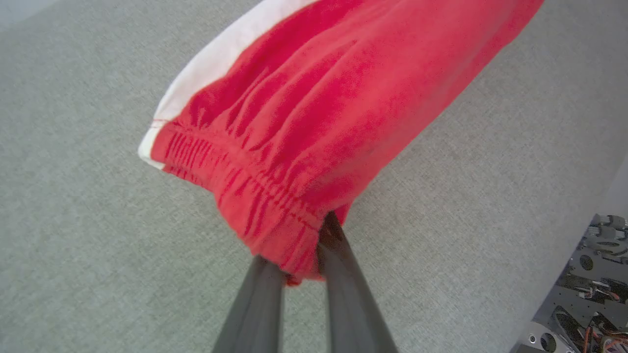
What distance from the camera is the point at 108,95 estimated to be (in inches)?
7.24

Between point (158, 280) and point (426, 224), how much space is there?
170 millimetres

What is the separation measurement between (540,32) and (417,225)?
233 millimetres

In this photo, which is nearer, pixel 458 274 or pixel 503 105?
pixel 458 274

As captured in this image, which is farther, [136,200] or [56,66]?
[56,66]

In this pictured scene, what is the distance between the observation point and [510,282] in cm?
15.6

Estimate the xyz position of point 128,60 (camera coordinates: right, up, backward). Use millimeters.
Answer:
(-152, 92, -193)

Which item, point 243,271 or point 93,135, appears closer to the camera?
point 243,271

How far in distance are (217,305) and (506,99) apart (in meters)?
0.258

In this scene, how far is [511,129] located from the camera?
184 millimetres

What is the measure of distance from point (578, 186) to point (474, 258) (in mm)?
115

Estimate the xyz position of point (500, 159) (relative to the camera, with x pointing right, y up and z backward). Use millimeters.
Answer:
(140, 8, -176)

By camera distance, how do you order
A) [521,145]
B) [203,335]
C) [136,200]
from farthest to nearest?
[521,145]
[136,200]
[203,335]

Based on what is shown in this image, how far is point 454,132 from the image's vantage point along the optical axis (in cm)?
17.7

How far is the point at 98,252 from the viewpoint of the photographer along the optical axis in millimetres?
144

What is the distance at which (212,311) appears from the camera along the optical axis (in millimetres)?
137

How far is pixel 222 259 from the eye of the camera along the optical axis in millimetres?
145

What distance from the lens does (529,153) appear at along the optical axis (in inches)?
7.11

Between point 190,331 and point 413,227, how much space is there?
148mm

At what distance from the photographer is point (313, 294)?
0.142m

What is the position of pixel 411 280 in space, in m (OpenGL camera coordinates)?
(0.062, -0.069, -0.149)

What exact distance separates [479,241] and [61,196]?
286 mm

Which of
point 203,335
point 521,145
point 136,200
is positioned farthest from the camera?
point 521,145
